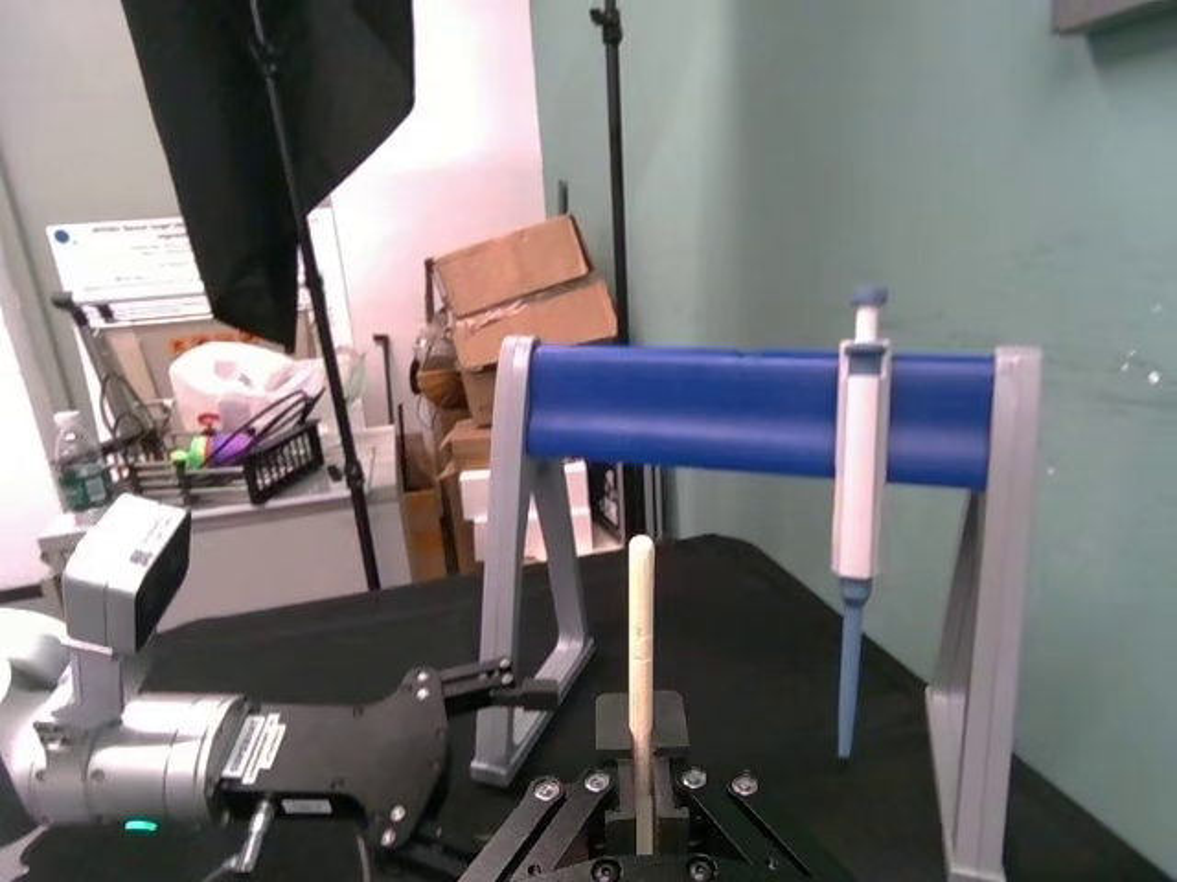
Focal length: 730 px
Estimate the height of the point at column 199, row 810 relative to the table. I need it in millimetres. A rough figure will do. 109
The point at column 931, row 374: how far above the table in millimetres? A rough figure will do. 262
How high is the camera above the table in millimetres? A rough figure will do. 343
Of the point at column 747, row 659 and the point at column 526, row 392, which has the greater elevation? point at column 526, row 392
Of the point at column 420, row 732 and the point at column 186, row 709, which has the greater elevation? point at column 186, row 709
